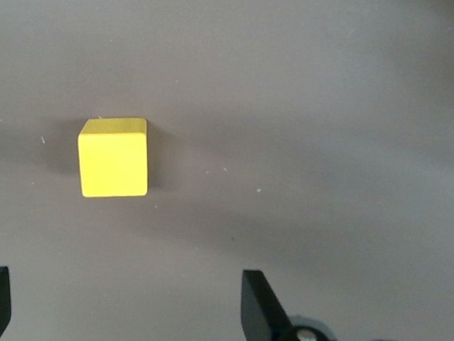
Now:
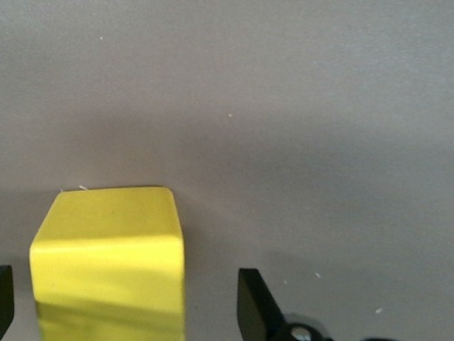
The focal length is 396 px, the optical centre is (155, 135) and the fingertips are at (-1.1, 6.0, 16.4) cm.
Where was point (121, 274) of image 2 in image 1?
[118, 147]
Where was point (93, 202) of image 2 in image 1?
[105, 123]
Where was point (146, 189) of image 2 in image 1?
[132, 118]
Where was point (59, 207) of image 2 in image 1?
[88, 124]
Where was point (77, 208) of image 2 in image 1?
[97, 125]
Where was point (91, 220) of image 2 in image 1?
[105, 128]
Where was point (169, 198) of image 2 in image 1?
[144, 121]
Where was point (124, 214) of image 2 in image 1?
[120, 126]
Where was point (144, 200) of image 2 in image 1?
[130, 122]
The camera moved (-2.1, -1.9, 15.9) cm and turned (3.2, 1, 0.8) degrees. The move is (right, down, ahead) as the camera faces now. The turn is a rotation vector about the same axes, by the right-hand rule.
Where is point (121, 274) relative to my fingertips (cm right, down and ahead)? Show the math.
Match in image 1: (118, 147)
Lens distortion: small
Corrected for the turn = (118, 147) rotated by (-3.2, -1, -0.8) degrees = (111, 170)
Shift in y = 170 - 274 = -104 px
Pixels from centre = 170 - 135 = 35 px
Depth = (focal length × move down - pixels from centre × move ahead) / shift = (396 × (-1.9) - 35 × 15.9) / (-104) = (-752.4 - 556.5) / (-104) = -1308.9 / (-104) = 12.6 cm
Right of the camera = (x - centre x) × depth / focal length = (121 - 155) × 12.6 / 396 = -1.1 cm
Down from the camera = (y - centre y) × depth / focal length = (274 - 135) × 12.6 / 396 = 4.4 cm
From the fingertips = (right, down, depth) - fingertips = (-1.1, 4.4, 12.6) - (-1.1, 6.0, 16.4) = (0.0, -1.6, -3.8) cm
Is that point where the fingertips would close? no
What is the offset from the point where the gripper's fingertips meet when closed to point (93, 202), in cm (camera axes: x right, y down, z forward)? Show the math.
Match in image 1: (105, 123)
Lens distortion: small
Corrected for the turn = (105, 123) rotated by (-3.2, -1, -0.8) degrees = (98, 146)
Shift in y = 146 - 202 = -56 px
Pixels from centre = 146 - 135 = 11 px
Depth = (focal length × move down - pixels from centre × move ahead) / shift = (396 × (-1.9) - 11 × 15.9) / (-56) = (-752.4 - 174.9) / (-56) = -927.3 / (-56) = 16.6 cm
Right of the camera = (x - centre x) × depth / focal length = (93 - 155) × 16.6 / 396 = -2.6 cm
Down from the camera = (y - centre y) × depth / focal length = (202 - 135) × 16.6 / 396 = 2.8 cm
From the fingertips = (right, down, depth) - fingertips = (-2.6, 2.8, 16.6) - (-1.1, 6.0, 16.4) = (-1.5, -3.2, 0.2) cm
Is that point where the fingertips would close? no
